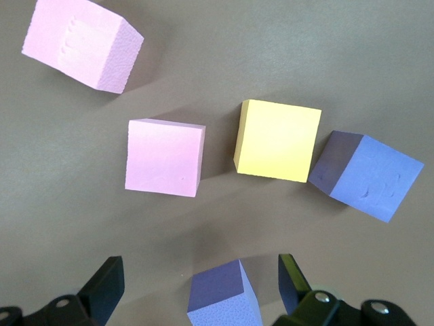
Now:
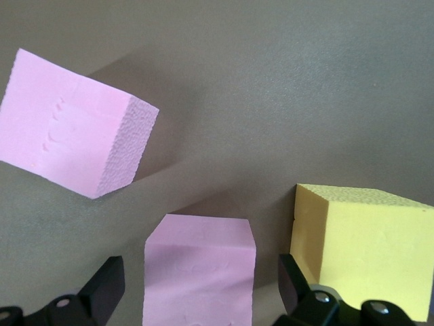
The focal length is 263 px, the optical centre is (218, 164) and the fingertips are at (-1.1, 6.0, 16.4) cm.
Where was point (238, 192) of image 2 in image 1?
[199, 105]
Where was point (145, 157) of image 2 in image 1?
[132, 74]
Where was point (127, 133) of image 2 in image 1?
[119, 48]
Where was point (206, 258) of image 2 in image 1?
[169, 134]
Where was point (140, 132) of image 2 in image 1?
[129, 51]
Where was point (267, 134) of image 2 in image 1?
[223, 62]
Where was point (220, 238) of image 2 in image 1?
[180, 126]
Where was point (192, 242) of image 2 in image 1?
[160, 125]
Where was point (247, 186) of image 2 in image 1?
[206, 101]
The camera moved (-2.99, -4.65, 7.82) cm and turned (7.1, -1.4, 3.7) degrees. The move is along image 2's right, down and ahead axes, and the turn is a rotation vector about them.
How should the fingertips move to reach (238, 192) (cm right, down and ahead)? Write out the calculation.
Match in image 1: (199, 105)
Lens distortion: small
Without the rotation = (199, 105) rotated by (-7.1, 1.4, -3.7) degrees = (203, 140)
Parallax in y = 140 − 192 = -52 px
Pixels from centre = 140 − 164 = -24 px
Depth = (focal length × move down − pixels from centre × move ahead) / parallax = (263 × (-4.65) − (-24) × 7.82) / (-52) = (-1222.95 − (-187.68)) / (-52) = -1035.27 / (-52) = 19.9 cm
Right of the camera = (x − centre x) × depth / focal length = (238 − 218) × 19.9 / 263 = 1.5 cm
Down from the camera = (y − centre y) × depth / focal length = (192 − 164) × 19.9 / 263 = 2.1 cm
From the fingertips = (right, down, depth) − fingertips = (1.5, 2.1, 19.9) − (-1.1, 6.0, 16.4) = (2.6, -3.9, 3.5) cm
Between the fingers? no
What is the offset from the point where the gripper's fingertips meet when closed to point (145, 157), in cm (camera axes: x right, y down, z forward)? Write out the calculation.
Match in image 1: (132, 74)
Lens distortion: small
Without the rotation = (132, 74) rotated by (-7.1, 1.4, -3.7) degrees = (137, 115)
Parallax in y = 115 − 157 = -42 px
Pixels from centre = 115 − 164 = -49 px
Depth = (focal length × move down − pixels from centre × move ahead) / parallax = (263 × (-4.65) − (-49) × 7.82) / (-42) = (-1222.95 − (-383.18)) / (-42) = -839.77 / (-42) = 20.0 cm
Right of the camera = (x − centre x) × depth / focal length = (145 − 218) × 20.0 / 263 = -5.6 cm
Down from the camera = (y − centre y) × depth / focal length = (157 − 164) × 20.0 / 263 = -0.5 cm
From the fingertips = (right, down, depth) − fingertips = (-5.6, -0.5, 20.0) − (-1.1, 6.0, 16.4) = (-4.5, -6.5, 3.6) cm
Between the fingers? no
